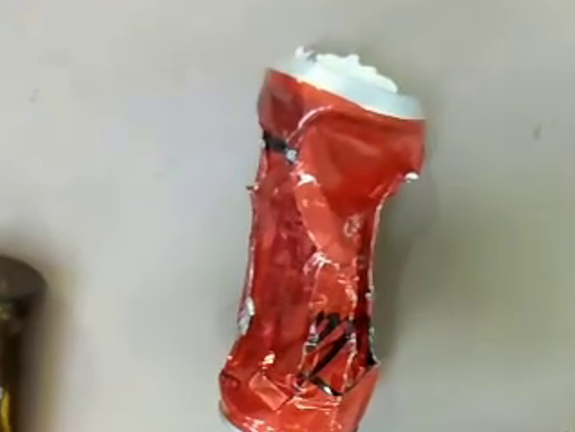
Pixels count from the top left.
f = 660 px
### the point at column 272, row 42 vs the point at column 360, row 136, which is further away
The point at column 272, row 42

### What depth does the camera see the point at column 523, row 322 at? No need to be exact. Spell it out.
Two hundred forty millimetres

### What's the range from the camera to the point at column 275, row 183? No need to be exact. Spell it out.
Two hundred nine millimetres

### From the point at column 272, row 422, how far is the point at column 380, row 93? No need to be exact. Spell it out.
One hundred eleven millimetres

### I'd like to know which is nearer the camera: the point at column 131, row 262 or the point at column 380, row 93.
The point at column 380, row 93

